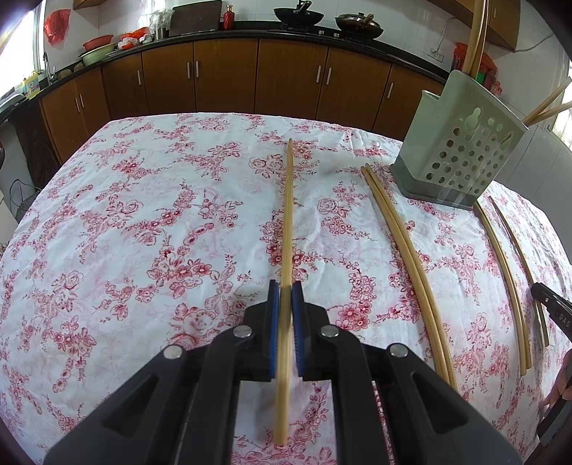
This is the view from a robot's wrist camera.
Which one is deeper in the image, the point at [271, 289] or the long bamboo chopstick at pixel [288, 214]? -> The long bamboo chopstick at pixel [288, 214].
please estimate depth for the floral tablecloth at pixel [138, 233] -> 13.7 cm.
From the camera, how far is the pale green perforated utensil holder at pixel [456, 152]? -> 15.6 cm.
